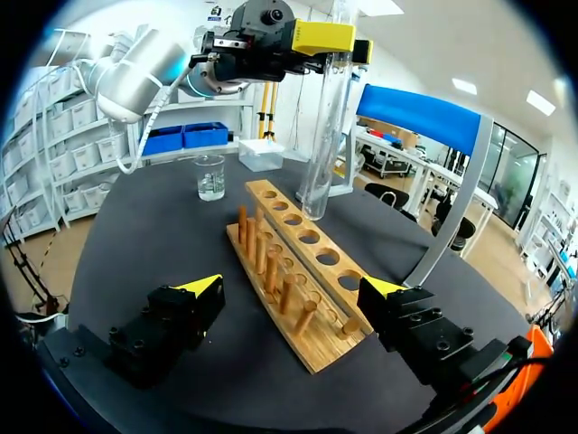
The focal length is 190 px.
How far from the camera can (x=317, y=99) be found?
2472 mm

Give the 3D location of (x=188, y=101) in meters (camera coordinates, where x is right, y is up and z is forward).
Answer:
(-0.876, 0.915, 1.226)

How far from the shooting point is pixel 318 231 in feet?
0.621

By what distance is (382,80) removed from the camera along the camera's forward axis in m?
2.876

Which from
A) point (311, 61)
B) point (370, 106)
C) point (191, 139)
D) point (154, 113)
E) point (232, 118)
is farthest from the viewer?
point (232, 118)

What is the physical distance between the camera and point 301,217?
0.209 meters

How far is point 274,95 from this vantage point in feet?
5.775

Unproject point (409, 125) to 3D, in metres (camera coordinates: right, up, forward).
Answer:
(0.175, 0.129, 0.226)

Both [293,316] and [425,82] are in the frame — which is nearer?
[293,316]

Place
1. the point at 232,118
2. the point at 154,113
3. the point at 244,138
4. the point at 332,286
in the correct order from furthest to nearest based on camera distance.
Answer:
the point at 232,118 > the point at 244,138 > the point at 154,113 > the point at 332,286

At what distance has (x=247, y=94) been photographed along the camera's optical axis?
1.796m

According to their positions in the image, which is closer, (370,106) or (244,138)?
(370,106)

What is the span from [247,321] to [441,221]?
122.7 cm

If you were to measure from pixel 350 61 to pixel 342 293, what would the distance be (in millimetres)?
166

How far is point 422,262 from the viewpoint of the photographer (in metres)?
0.210

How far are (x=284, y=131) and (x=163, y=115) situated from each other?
162.2cm

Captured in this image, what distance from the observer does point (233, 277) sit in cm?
22.7

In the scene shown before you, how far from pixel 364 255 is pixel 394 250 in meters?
0.070

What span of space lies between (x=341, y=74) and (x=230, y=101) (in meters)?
1.695

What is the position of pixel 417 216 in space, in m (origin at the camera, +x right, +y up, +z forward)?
(1.504, -0.065, 1.946)

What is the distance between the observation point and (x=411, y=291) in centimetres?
7.2

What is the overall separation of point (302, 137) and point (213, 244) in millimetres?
2720
